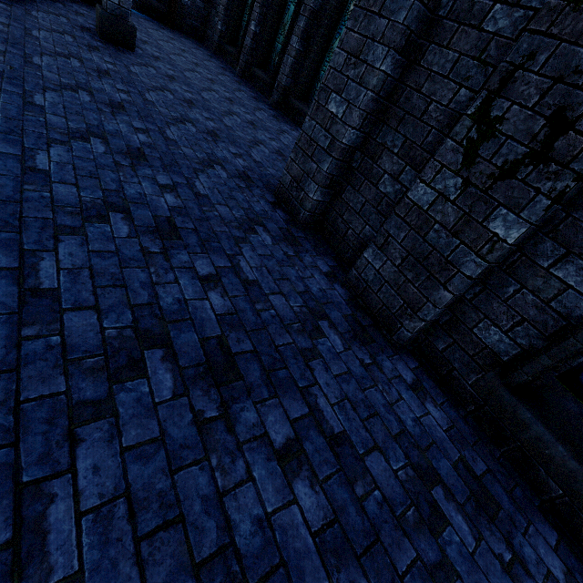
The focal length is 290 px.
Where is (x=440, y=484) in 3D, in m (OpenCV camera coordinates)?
(1.05, 1.36, 2.06)

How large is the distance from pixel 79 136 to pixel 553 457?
5.27m

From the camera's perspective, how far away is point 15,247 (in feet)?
6.41

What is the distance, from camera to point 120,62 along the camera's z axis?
5941 millimetres

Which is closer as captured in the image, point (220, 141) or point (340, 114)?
point (340, 114)

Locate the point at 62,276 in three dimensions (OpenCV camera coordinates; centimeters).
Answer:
(-153, -10, 195)

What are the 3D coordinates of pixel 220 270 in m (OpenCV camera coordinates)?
(-0.65, -0.20, 2.69)

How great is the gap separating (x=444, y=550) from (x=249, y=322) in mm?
1920

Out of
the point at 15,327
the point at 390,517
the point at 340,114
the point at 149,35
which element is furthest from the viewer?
the point at 149,35

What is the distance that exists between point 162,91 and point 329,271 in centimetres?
527

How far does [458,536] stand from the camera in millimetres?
1840

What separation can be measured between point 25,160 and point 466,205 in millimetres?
3851

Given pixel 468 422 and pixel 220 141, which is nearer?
pixel 468 422

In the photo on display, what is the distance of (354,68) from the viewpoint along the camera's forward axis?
3170 millimetres

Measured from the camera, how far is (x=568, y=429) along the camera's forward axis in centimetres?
216

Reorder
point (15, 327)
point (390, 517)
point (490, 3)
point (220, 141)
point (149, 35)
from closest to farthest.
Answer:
point (15, 327) < point (390, 517) < point (490, 3) < point (220, 141) < point (149, 35)

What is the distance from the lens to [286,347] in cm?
235

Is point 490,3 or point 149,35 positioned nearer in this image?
point 490,3

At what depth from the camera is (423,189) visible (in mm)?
2668

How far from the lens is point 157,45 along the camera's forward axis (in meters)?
8.77

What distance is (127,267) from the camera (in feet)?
7.34

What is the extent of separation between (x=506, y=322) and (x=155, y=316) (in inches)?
111

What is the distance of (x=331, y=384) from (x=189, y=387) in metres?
1.07
